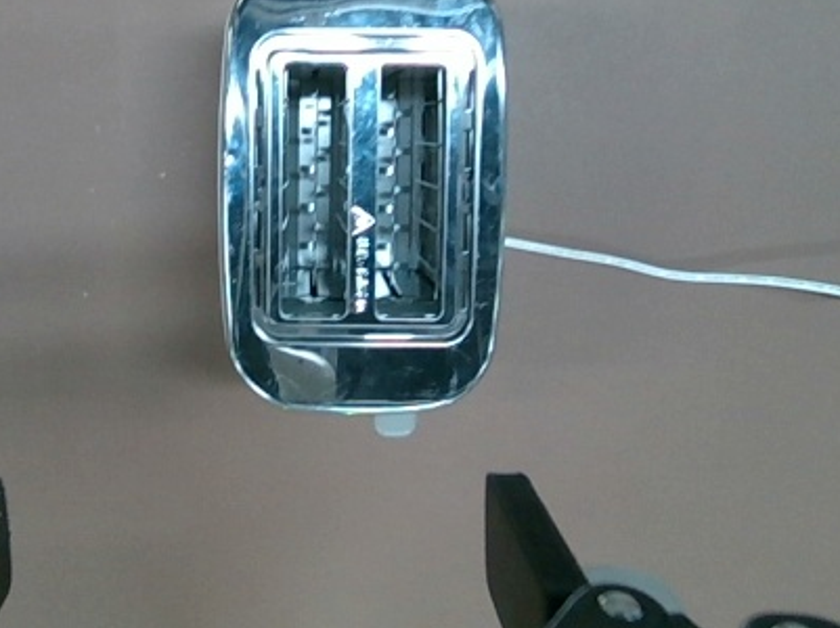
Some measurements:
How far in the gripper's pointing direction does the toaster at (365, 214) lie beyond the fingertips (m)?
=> 0.278 metres.
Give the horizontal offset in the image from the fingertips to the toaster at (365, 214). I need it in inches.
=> Right 1.9 inches.
